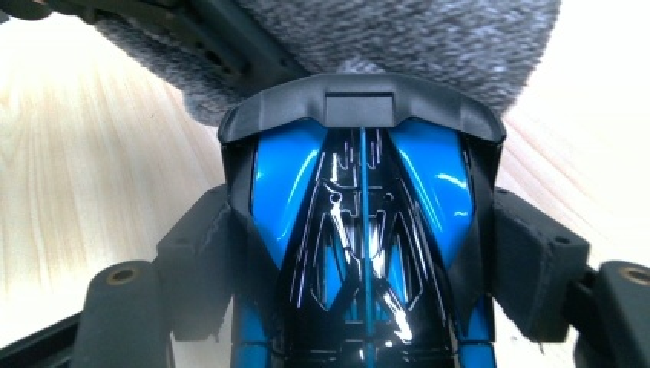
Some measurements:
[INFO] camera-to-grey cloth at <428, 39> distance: 9 centimetres
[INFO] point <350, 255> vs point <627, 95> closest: point <350, 255>
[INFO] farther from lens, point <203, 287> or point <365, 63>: point <365, 63>
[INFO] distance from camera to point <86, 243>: 20 centimetres
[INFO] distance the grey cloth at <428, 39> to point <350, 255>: 6 centimetres
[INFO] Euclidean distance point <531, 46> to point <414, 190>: 5 centimetres
